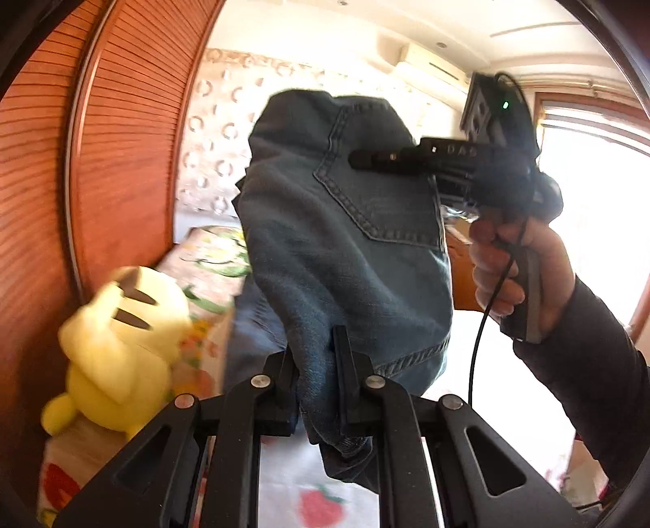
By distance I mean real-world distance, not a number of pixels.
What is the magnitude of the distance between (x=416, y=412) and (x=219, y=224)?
6.838 feet

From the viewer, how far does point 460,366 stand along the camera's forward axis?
39.4 cm

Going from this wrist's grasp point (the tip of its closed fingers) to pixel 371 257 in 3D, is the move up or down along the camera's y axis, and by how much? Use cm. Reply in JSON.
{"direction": "up", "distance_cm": 4.4}

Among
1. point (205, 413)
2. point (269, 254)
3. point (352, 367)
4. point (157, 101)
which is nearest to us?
point (205, 413)

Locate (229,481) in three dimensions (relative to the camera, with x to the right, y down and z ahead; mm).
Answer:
(-21, 48, 40)

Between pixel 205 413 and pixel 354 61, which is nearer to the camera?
pixel 205 413

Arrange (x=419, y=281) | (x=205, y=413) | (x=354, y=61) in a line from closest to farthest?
1. (x=205, y=413)
2. (x=419, y=281)
3. (x=354, y=61)

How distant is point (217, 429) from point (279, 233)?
90 mm

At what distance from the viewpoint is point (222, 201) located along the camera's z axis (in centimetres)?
184.0

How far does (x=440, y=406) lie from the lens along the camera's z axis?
6.5cm

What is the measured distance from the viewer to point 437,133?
6.011 feet

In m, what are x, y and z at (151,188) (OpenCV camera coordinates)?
(-0.623, -0.318, 0.745)

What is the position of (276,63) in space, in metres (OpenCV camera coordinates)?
(-0.325, -1.583, 1.389)

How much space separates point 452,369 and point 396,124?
40.7cm

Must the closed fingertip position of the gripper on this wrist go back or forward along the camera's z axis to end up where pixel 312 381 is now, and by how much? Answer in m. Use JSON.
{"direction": "back", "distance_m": 0.044}

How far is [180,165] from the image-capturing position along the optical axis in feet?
5.337

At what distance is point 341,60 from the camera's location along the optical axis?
4.718 feet

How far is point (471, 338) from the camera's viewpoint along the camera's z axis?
494mm

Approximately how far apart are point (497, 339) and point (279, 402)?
64.3cm

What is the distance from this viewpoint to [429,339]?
0.412 ft

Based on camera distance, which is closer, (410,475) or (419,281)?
(410,475)

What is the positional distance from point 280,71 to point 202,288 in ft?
5.618

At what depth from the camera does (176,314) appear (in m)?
0.483

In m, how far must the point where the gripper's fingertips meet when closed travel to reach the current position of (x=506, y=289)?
0.131

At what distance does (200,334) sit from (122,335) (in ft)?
0.841

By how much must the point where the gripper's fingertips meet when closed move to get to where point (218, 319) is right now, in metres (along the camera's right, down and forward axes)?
(-0.280, 0.091, 0.521)

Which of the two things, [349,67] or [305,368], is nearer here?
[305,368]
